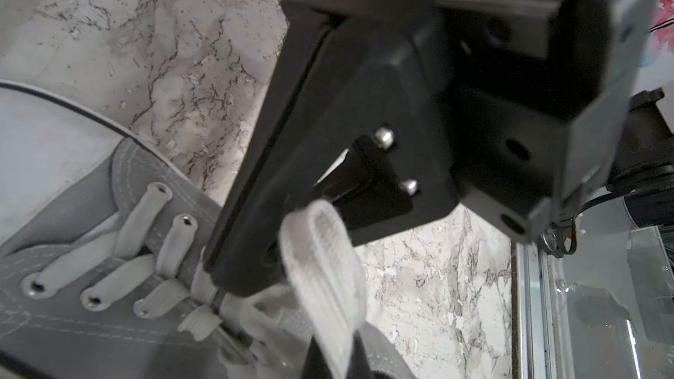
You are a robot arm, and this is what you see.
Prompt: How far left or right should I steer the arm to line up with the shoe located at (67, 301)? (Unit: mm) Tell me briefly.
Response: Close to 91 mm to the left.

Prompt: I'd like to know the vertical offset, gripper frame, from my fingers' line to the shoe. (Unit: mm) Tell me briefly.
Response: Looks like 7 mm up.

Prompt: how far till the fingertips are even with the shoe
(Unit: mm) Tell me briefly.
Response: About 10 mm along the axis.

